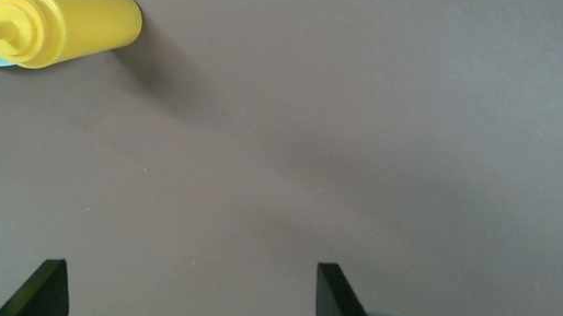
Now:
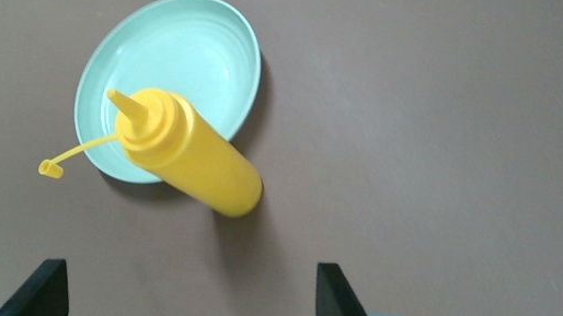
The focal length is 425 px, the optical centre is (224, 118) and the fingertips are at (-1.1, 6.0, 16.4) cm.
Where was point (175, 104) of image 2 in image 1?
[31, 0]
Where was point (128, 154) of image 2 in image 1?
[20, 65]
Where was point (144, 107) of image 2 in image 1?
[7, 22]
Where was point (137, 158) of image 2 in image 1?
[30, 63]
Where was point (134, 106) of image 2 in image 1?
out of view
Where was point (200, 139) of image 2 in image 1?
[70, 15]
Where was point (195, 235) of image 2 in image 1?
[107, 73]
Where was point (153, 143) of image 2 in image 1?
[37, 48]
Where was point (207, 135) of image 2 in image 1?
[73, 5]
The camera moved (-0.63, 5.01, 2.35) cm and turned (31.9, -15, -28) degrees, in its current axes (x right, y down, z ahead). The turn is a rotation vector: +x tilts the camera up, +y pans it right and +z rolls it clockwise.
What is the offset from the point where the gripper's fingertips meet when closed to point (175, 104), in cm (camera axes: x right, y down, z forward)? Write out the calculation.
In image 1: (31, 0)
Lens distortion: small
Corrected for the turn = (31, 0) rotated by (-31.9, 15, 28) degrees = (170, 190)
Disparity in y = 190 - 104 = 86 px
Pixels from centre = 190 - 118 = 72 px
Depth = (focal length * move down - pixels from centre * move ahead) / disparity = (425 * 5.01 - 72 * 2.35) / 86 = (2129.25 - 169.2) / 86 = 1960.05 / 86 = 22.8 cm
Right of the camera = (x - centre x) * depth / focal length = (175 - 224) * 22.8 / 425 = -2.6 cm
Down from the camera = (y - centre y) * depth / focal length = (104 - 118) * 22.8 / 425 = -0.8 cm
From the fingertips = (right, down, depth) - fingertips = (-2.6, -0.8, 22.8) - (-1.1, 6.0, 16.4) = (-1.5, -6.8, 6.4) cm
Would the fingertips close on that exact spot? no
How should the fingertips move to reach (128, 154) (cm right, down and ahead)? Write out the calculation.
In image 1: (20, 65)
Lens distortion: small
Corrected for the turn = (20, 65) rotated by (-31.9, 15, 28) degrees = (127, 236)
Disparity in y = 236 - 154 = 82 px
Pixels from centre = 236 - 118 = 118 px
Depth = (focal length * move down - pixels from centre * move ahead) / disparity = (425 * 5.01 - 118 * 2.35) / 82 = (2129.25 - 277.3) / 82 = 1851.95 / 82 = 22.6 cm
Right of the camera = (x - centre x) * depth / focal length = (128 - 224) * 22.6 / 425 = -5.1 cm
Down from the camera = (y - centre y) * depth / focal length = (154 - 118) * 22.6 / 425 = 1.9 cm
From the fingertips = (right, down, depth) - fingertips = (-5.1, 1.9, 22.6) - (-1.1, 6.0, 16.4) = (-4.0, -4.1, 6.2) cm
Would the fingertips close on that exact spot? no
